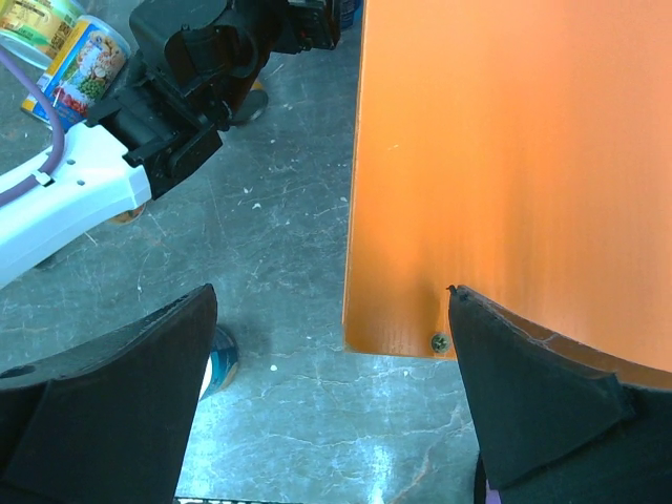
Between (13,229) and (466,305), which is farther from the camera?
(13,229)

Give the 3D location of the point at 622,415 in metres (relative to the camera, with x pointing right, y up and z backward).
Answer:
(0.043, -0.024, -0.061)

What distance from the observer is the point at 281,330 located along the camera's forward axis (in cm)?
49.9

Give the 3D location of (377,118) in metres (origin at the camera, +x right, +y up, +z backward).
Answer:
(0.017, 0.057, -0.172)

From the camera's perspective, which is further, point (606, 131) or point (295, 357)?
point (295, 357)

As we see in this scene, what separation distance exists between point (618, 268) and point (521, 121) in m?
0.075

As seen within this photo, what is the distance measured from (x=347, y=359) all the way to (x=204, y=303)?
376 millimetres

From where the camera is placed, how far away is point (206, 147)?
354mm

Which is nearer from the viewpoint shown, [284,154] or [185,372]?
[185,372]

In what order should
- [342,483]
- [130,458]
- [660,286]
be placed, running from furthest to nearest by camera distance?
1. [342,483]
2. [660,286]
3. [130,458]

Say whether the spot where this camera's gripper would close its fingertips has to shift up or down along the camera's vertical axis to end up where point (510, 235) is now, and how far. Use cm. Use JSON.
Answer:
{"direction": "up", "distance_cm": 2.4}

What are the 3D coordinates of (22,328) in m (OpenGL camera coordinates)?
(-0.389, -0.093, -0.503)

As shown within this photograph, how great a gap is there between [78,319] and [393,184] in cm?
49.4

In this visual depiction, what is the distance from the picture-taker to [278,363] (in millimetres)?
493

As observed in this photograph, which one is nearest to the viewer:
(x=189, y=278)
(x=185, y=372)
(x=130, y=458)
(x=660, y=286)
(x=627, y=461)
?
(x=627, y=461)

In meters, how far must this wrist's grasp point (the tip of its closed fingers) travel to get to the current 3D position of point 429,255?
0.045

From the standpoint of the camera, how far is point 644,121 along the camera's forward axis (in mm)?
182

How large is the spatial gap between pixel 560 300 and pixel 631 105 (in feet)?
0.314

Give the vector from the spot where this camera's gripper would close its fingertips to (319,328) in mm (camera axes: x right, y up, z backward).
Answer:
(-18, -74, -350)

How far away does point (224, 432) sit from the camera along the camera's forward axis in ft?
1.574

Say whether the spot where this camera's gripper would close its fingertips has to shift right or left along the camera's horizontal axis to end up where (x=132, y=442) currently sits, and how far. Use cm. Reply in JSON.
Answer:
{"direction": "left", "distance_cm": 4.3}

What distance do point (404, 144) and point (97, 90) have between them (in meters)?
0.507

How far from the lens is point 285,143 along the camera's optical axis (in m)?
0.541

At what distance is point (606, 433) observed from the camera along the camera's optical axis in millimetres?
64

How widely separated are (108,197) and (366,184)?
0.234m

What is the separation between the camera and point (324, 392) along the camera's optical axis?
486 mm

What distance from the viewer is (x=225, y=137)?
54.3 cm
